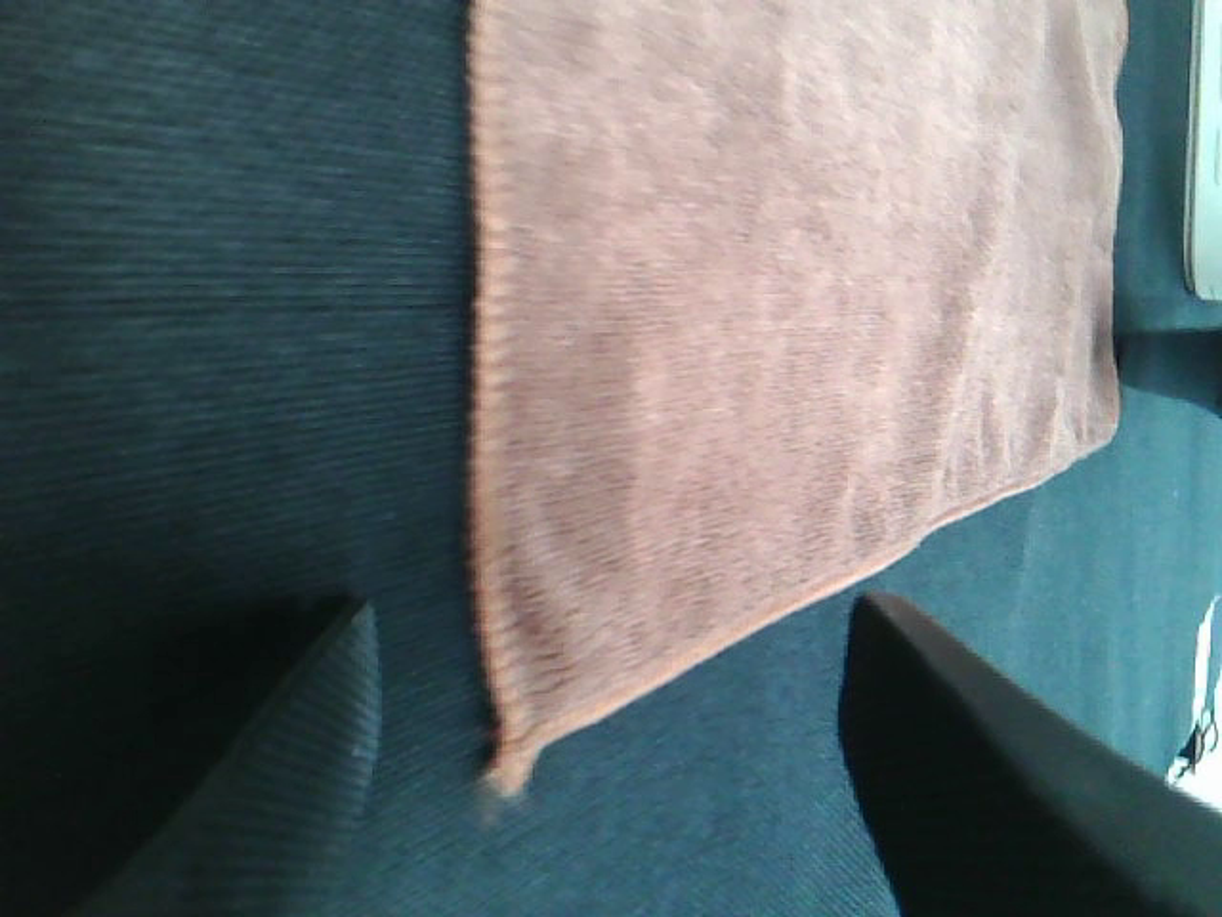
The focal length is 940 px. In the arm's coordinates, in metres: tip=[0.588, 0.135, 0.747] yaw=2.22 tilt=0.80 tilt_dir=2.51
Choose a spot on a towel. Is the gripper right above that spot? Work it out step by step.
Towel: pixel (764, 325)
Where the gripper would land: (480, 610)
Error right in the picture ~ 0.077 m
Error up in the picture ~ 0.039 m
Picture right, in the arm's axes = (cos(yaw), sin(yaw)) = (cos(2.22), sin(2.22)) = (-0.605, 0.797)
Picture up, in the arm's axes = (-sin(yaw), cos(yaw)) = (-0.797, -0.605)
Move = error right * picture right + error up * picture up = 0.077 * (-0.605, 0.797) + 0.039 * (-0.797, -0.605) = (-0.078, 0.038) m
Goal = tip + move = (0.588, 0.135) + (-0.078, 0.038) = (0.510, 0.173) m
Length of the move = sqrt((-0.078)**2 + 0.038**2) = 0.087 m
Lined up (within 0.02 m)? 0.087 >= 0.02, so no
